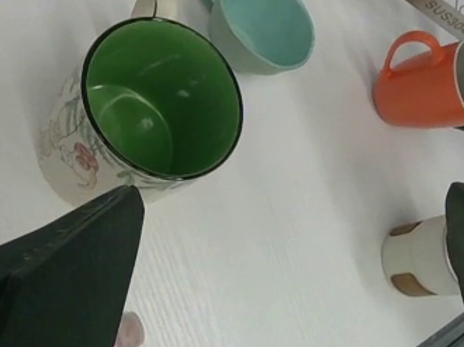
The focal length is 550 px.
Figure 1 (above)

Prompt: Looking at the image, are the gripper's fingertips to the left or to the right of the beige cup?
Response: left

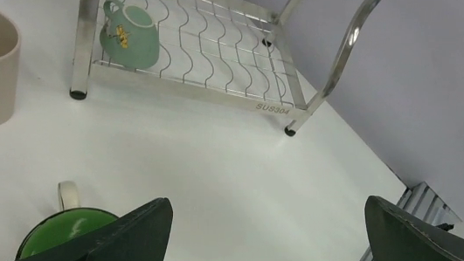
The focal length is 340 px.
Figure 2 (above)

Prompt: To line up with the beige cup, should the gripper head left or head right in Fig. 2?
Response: left

